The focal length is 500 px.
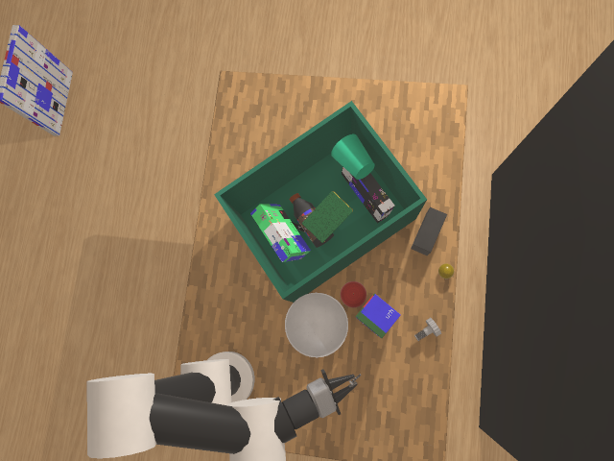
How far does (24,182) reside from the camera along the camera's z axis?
7.876ft

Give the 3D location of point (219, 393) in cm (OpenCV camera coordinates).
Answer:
(-19.3, 35.7, 109.2)

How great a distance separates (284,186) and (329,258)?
24.1 cm

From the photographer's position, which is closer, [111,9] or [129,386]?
[129,386]

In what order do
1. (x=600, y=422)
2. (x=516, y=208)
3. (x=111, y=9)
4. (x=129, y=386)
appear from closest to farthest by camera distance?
(x=129, y=386)
(x=600, y=422)
(x=516, y=208)
(x=111, y=9)

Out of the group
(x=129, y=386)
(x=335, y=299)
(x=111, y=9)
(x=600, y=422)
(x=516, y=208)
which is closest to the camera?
(x=129, y=386)

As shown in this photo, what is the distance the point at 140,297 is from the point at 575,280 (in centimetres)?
174.5

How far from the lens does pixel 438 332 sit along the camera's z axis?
49.36 inches

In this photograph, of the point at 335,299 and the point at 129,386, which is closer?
the point at 129,386

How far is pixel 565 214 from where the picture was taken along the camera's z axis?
4.360 ft

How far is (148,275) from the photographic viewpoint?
2.255 metres

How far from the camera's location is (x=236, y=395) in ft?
4.198

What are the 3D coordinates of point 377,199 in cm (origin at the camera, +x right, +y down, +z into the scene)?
(18.0, -8.0, 127.1)

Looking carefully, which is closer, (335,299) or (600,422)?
(600,422)

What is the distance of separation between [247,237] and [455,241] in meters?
0.559

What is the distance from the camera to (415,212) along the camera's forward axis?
4.016 feet

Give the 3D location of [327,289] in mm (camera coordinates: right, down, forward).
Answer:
(56, 159, 1340)

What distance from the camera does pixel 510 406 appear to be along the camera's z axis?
1.630m

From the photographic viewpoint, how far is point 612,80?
113.2cm

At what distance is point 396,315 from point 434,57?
1.606 metres

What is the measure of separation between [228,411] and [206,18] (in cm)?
209.4

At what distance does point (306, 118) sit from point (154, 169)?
1.158 m

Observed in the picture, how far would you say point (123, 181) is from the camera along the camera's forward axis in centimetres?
235.1
